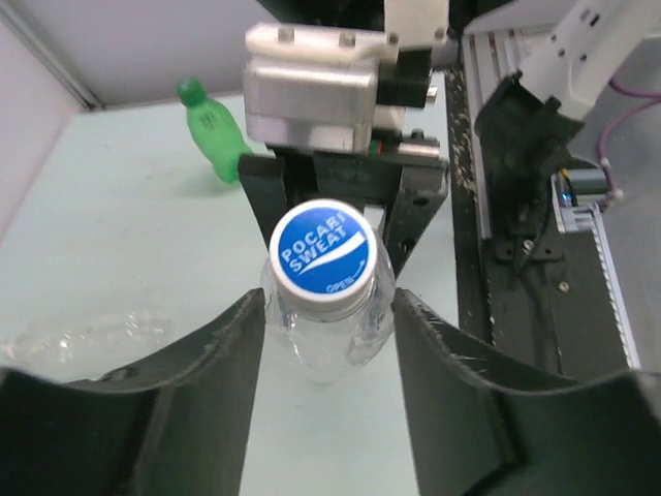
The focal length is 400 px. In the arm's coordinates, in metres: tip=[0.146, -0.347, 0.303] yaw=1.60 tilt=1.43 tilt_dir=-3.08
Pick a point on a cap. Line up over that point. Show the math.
Cap: at (320, 251)
Going straight down, the gripper lands at: (329, 298)
Error right in the picture ≈ 0.008 m, after correcting for the viewing angle (in raw pixels, the point is left of the landing spot)
Error up in the picture ≈ -0.006 m, after correcting for the viewing angle (in raw pixels, the point is above the landing spot)
Picture right, in the arm's axes = (cos(yaw), sin(yaw)) = (cos(1.60), sin(1.60)) = (-0.029, 1.000)
Picture up, in the arm's axes = (-sin(yaw), cos(yaw)) = (-1.000, -0.029)
Move = error right × picture right + error up × picture up = 0.008 × (-0.029, 1.000) + (-0.006) × (-1.000, -0.029) = (0.006, 0.008) m
Goal = tip + move = (0.146, -0.347) + (0.006, 0.008) = (0.152, -0.339) m
Length of the move = √(0.006² + 0.008²) = 0.010 m
Lined up before moving (within 0.02 m)? 0.010 < 0.02, so yes
